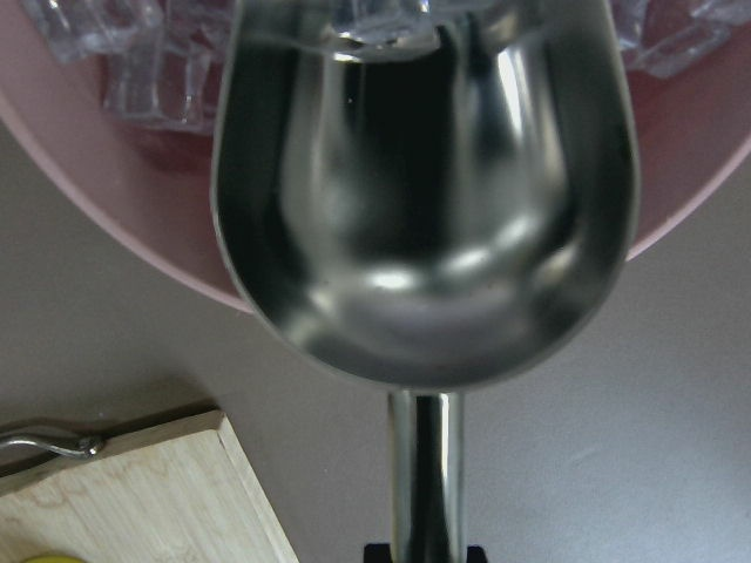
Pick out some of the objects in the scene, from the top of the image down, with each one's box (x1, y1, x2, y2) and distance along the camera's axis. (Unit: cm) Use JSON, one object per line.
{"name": "clear ice cube", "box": [624, 0, 730, 79], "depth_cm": 14.8}
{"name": "pink bowl", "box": [0, 2, 751, 310], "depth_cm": 15.0}
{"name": "clear ice cube", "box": [325, 28, 440, 63], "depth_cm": 13.0}
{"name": "clear ice cube", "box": [196, 62, 223, 135], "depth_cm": 15.7}
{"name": "wooden cutting board", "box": [0, 412, 298, 563], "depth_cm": 26.7}

